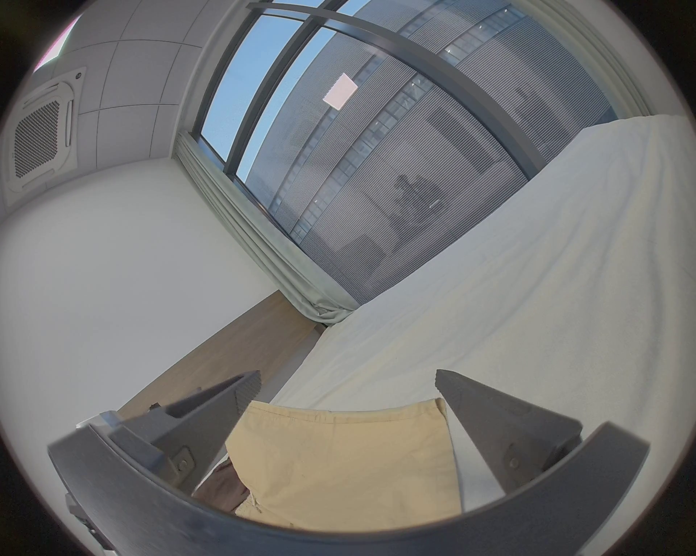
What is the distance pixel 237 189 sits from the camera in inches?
48.12

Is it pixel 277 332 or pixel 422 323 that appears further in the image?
pixel 277 332

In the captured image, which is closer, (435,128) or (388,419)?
(388,419)

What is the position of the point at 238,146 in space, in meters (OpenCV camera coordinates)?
(-0.866, -1.054, 1.176)

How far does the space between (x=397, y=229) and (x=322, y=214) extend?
49.7 cm

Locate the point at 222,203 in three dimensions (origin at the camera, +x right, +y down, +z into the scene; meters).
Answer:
(-0.985, -0.592, 1.250)

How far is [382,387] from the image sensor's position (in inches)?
14.21

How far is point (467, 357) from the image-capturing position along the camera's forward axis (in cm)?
25.8

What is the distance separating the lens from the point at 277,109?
3.265 ft

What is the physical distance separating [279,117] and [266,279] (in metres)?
1.181

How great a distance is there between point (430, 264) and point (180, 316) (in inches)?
54.07

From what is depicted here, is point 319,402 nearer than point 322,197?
Yes

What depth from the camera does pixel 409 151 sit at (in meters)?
0.851

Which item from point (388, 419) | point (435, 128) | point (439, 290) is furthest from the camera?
point (435, 128)

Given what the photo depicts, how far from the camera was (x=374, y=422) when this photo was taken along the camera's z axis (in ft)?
0.935

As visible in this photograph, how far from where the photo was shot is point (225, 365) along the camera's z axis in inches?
33.45

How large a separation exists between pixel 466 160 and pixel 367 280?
91.8 cm

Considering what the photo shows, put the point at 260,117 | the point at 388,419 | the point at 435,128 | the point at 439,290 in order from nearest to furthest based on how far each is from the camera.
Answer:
the point at 388,419
the point at 439,290
the point at 435,128
the point at 260,117

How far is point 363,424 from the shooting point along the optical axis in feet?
0.979

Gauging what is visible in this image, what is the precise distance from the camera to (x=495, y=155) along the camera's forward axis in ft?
2.217

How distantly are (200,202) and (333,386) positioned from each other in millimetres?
1812

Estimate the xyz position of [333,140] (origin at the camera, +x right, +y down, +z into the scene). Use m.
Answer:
(-0.087, -0.827, 0.970)

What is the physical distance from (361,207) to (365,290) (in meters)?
0.551
